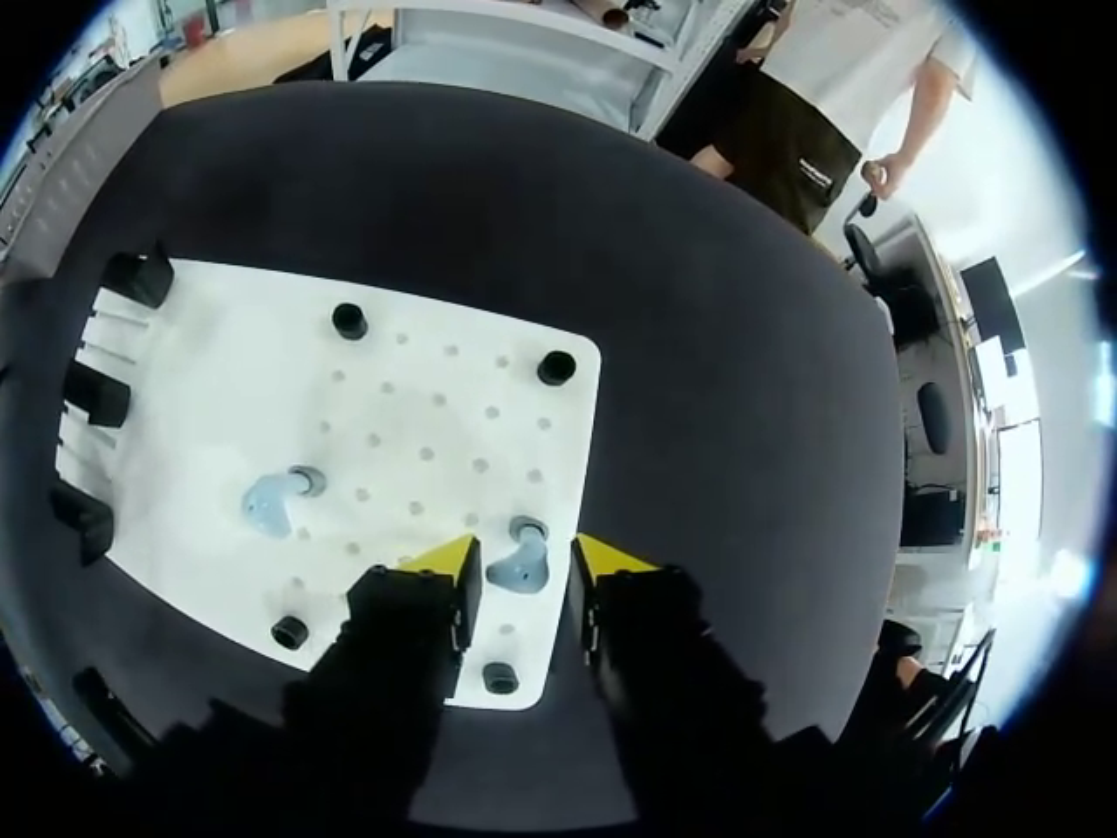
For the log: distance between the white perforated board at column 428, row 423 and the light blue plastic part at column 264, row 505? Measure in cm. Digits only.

6.6

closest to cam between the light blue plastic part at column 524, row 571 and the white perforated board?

light blue plastic part

